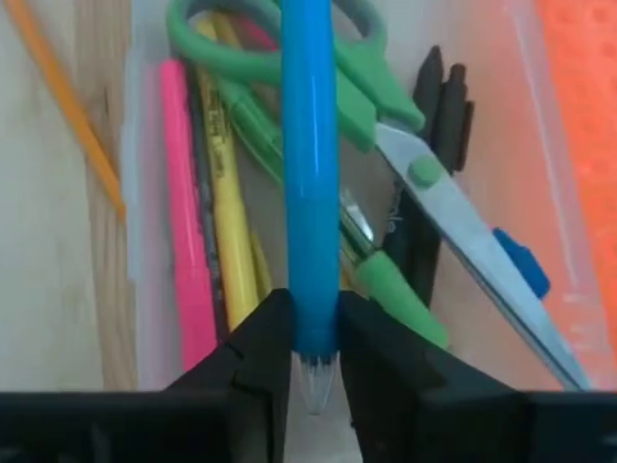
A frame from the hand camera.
### Which direction, right or left in the image, do you nudge the green-handled scissors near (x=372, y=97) to move it farther from the yellow marker near (x=229, y=207)?
right

### If the yellow marker near (x=229, y=207) were moved slightly rightward in the frame, would it get farther from the green-handled scissors in the image?
no

### Suppose the blue marker near (x=310, y=91) and the green-handled scissors were aligned directly in front of the lens, one behind the other. Which would be hidden, the green-handled scissors or the blue marker near (x=310, y=91)?
the green-handled scissors

